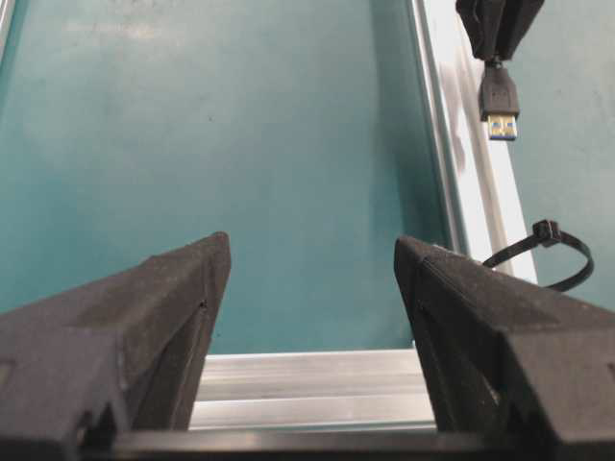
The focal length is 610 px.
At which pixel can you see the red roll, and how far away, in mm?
not in this picture
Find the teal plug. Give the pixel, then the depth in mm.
not in the image
camera to the surface at column 202, row 67 distance pls
(in mm) Number only.
355
Give a pixel on the plug, and its distance along the optical axis in mm.
column 500, row 101, 269 mm
